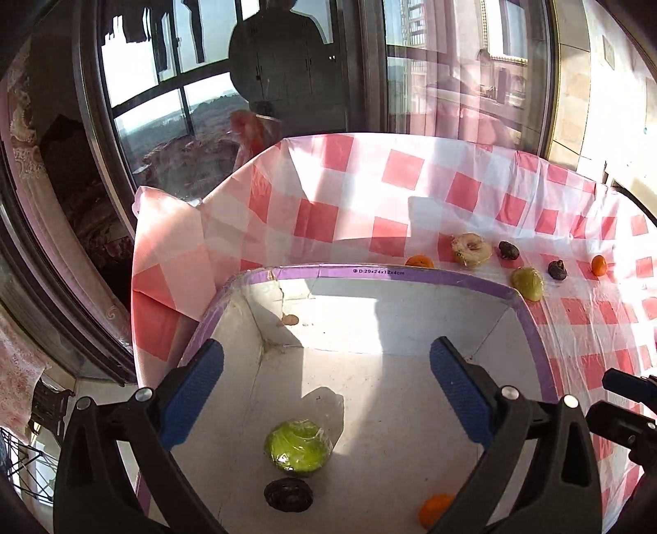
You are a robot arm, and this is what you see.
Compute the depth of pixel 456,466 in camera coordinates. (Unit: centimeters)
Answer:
16.3 centimeters
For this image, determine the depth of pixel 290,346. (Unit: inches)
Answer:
10.9 inches
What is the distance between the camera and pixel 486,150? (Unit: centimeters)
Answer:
31.1 centimeters
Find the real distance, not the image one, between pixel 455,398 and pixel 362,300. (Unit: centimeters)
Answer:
14.3 centimeters
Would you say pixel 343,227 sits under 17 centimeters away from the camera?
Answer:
no
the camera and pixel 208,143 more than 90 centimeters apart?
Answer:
yes
